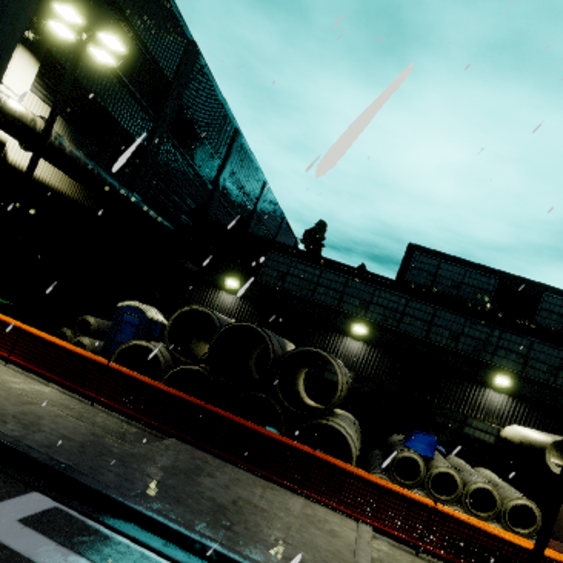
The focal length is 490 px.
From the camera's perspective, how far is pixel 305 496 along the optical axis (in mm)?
11482

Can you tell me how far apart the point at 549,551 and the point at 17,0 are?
67.3ft

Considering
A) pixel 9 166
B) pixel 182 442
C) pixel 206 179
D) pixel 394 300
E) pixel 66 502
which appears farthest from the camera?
pixel 206 179

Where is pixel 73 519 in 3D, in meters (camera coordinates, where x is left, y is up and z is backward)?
(3.03, -3.46, -6.78)

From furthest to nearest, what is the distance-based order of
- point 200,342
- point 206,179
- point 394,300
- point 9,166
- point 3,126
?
point 206,179 > point 394,300 > point 200,342 > point 9,166 > point 3,126

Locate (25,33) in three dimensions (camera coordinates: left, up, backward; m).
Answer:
(7.61, 7.27, -15.11)

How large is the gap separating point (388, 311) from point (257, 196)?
66.5ft

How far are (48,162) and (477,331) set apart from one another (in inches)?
676

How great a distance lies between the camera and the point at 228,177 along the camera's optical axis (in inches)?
1287

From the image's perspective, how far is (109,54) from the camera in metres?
15.7

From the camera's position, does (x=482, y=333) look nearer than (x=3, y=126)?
No

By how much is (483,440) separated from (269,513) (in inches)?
510

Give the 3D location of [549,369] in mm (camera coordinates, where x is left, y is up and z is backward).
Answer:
(-10553, -3567, -19448)

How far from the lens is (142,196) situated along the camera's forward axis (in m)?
23.8

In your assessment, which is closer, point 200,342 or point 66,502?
point 66,502

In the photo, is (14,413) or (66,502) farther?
(14,413)

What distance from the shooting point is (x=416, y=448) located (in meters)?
14.6

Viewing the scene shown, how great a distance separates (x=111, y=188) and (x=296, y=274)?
27.7 feet

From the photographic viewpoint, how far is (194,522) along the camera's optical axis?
25.0ft

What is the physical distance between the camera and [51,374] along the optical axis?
529 inches

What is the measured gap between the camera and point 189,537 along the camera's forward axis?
7.01m

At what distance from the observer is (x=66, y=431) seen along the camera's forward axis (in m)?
9.67

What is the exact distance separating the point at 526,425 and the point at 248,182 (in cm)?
2429
